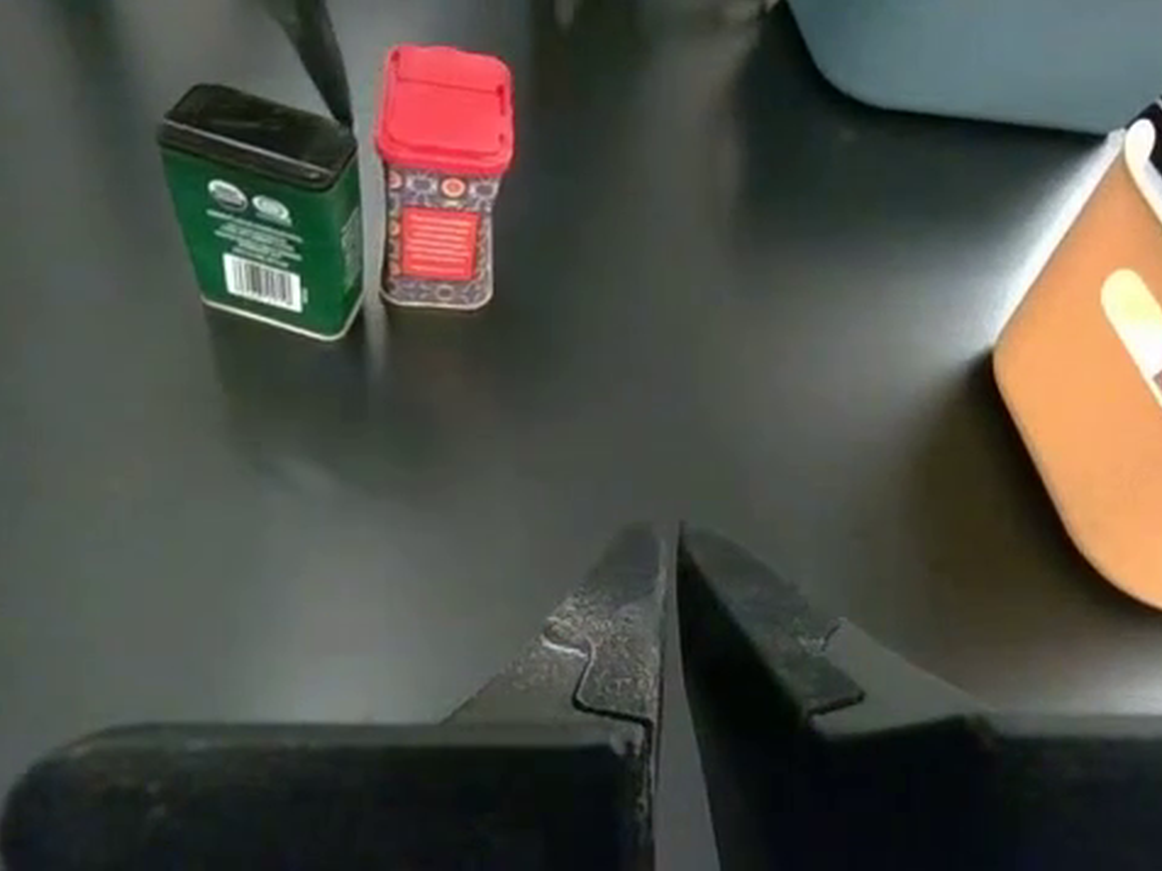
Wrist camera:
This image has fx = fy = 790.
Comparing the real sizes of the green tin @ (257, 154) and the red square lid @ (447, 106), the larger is the green tin.
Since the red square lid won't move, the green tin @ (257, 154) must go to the right in the image to meet it.
